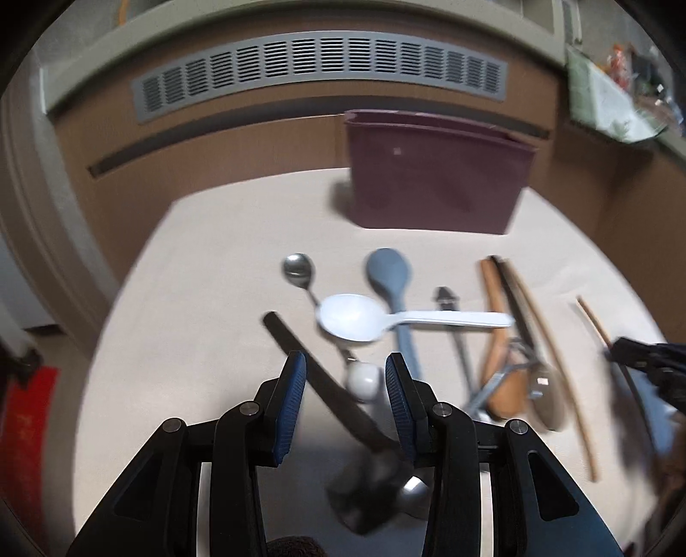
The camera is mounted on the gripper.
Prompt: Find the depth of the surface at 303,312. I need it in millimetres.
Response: Approx. 185 mm.

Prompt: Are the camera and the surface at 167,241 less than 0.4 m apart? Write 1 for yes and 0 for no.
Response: 1

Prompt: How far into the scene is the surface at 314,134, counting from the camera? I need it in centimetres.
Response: Approx. 33.7 cm.

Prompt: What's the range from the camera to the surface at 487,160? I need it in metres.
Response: Approx. 0.192 m.

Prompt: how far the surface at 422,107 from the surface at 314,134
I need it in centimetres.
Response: Approx. 17.4 cm.

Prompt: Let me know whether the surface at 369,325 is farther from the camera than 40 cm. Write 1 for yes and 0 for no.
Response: 0

